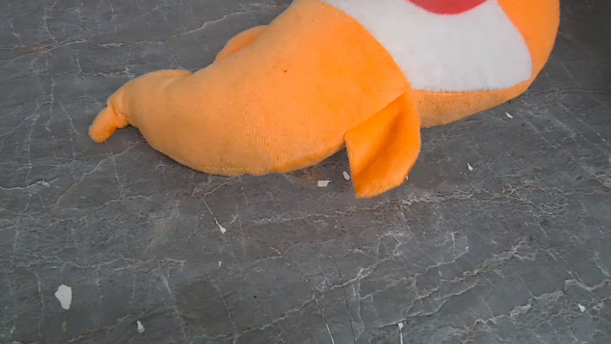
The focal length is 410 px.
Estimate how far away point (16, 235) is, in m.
0.18
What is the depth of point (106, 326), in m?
0.16
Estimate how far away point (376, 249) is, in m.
0.20
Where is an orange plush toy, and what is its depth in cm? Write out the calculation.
Pixel: (416, 32)
Edges: (290, 5), (405, 177)
Size in the image = sqrt((405 - 290)**2 + (177 - 5)**2) = 207 px
Real size ~ 8.5 cm
Distance from the camera = focal length * real size / size in the image = 410 * 8.5 / 207 = 16.8 cm
